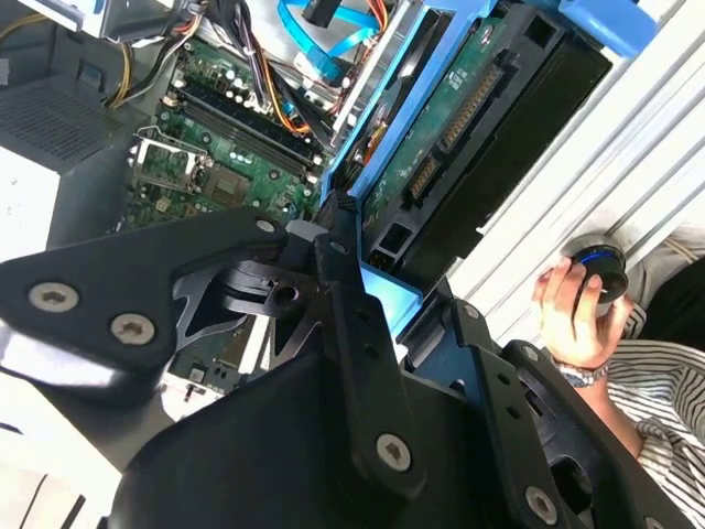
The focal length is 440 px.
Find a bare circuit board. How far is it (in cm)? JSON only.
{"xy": [470, 77], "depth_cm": 11.0}
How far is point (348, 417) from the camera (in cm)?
6.6
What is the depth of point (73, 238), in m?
0.39
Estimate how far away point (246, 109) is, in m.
0.41
